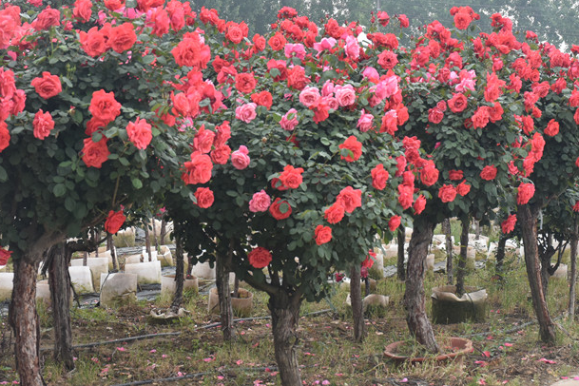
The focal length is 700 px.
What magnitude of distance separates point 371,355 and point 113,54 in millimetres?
3235

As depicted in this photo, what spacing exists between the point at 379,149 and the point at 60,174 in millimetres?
1847

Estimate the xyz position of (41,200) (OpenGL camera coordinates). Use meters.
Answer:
(-1.11, -0.03, -3.11)

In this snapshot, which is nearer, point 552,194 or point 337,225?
point 337,225

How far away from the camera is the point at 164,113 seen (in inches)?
117

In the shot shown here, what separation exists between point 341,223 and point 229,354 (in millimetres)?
2095

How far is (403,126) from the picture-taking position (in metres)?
4.85

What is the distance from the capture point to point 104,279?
7407 mm

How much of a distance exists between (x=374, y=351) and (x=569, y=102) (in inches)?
93.8

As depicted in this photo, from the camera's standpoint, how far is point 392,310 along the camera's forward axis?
7095 millimetres

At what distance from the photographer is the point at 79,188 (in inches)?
122

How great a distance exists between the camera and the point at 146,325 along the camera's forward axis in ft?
20.9

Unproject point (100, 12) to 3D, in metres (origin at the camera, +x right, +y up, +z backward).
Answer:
(-1.08, 1.03, -3.95)

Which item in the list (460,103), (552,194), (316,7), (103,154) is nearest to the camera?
(103,154)

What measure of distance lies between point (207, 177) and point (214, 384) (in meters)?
2.08

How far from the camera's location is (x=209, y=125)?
3472 mm

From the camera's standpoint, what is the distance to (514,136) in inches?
185

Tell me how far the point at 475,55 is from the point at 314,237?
96.6 inches

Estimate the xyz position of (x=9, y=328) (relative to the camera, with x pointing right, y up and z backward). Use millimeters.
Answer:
(-2069, -1002, -5197)

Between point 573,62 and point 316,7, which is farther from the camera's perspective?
point 316,7

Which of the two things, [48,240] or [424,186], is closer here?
[48,240]

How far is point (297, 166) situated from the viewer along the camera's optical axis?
373 cm

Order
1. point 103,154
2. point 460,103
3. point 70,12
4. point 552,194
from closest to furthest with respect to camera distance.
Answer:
point 103,154
point 70,12
point 460,103
point 552,194
